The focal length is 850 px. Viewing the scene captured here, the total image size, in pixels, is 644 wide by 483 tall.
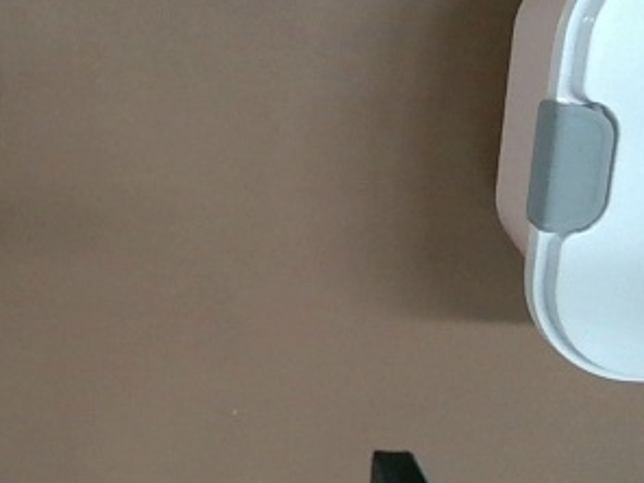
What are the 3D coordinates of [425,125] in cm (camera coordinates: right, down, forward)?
(6.7, -7.8, 57.2)

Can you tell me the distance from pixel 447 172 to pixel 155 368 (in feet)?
0.81

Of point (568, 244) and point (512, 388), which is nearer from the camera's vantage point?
point (568, 244)

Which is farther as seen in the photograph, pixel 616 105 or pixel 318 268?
pixel 318 268

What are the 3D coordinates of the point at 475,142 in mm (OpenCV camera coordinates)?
(100, -67, 582)

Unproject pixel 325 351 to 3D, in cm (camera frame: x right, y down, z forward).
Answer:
(0.0, 7.8, 62.3)

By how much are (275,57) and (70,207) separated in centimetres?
17.1

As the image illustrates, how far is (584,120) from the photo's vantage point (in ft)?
1.39

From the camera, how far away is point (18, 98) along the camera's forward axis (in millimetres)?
526

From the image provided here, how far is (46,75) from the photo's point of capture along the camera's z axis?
0.52 meters

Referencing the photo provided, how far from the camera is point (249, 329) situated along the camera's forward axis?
0.61 metres

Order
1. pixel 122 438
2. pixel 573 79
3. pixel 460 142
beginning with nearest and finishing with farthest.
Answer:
pixel 573 79 → pixel 460 142 → pixel 122 438

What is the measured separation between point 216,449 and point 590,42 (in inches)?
15.54

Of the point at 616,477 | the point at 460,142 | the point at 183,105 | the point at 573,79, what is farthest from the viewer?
the point at 616,477

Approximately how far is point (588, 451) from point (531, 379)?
7.7cm

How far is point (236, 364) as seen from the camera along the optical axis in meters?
0.62

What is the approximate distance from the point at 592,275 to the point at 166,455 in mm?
343

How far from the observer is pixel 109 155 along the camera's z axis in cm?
54.8

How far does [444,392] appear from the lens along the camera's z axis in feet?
2.13

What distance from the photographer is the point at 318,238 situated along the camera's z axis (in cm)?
59.1

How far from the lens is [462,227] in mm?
603

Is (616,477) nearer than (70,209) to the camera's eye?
No

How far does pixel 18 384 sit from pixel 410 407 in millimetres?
287
